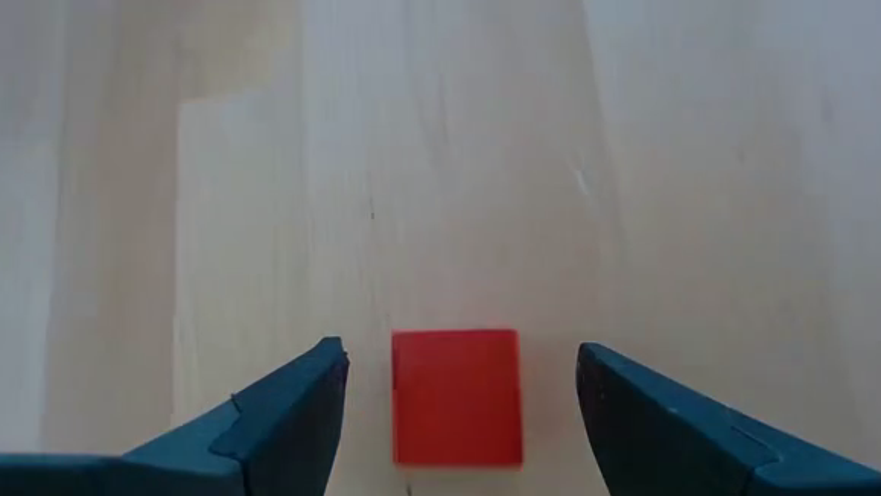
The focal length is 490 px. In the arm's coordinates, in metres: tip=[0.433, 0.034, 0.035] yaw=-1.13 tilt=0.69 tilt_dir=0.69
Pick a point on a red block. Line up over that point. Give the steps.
Red block: at (458, 397)
Where the gripper would land: (468, 370)
Offset right in the picture ≈ -0.003 m
Offset up in the picture ≈ -0.006 m
Picture right, in the arm's axes = (cos(yaw), sin(yaw)) = (cos(-1.13), sin(-1.13)) = (0.427, -0.904)
Picture up, in the arm's axes = (-sin(yaw), cos(yaw)) = (0.904, 0.427)
Move = offset right * picture right + offset up * picture up = -0.003 * (0.427, -0.904) + (-0.006) * (0.904, 0.427) = (-0.007, 0.000) m
New position = tip + move = (0.433, 0.034) + (-0.007, 0.000) = (0.426, 0.034) m
Length of the move = sqrt((-0.007)^2 + 0.000^2) = 0.007 m
Lined up already (within 0.02 m)? 0.007 < 0.02, so yes
